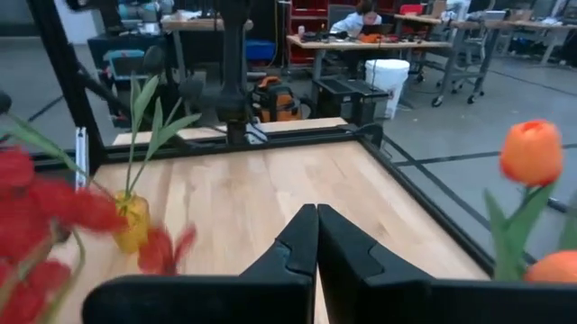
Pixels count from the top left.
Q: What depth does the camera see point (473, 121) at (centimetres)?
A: ~320.0 centimetres.
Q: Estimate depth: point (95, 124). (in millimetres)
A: ~710 millimetres.
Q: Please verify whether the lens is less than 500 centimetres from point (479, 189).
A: Yes.
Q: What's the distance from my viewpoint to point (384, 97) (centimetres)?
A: ~243.2 centimetres.
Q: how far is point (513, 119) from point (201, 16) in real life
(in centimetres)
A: ~352.0 centimetres.
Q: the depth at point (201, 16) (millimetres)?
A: ~2665 millimetres.
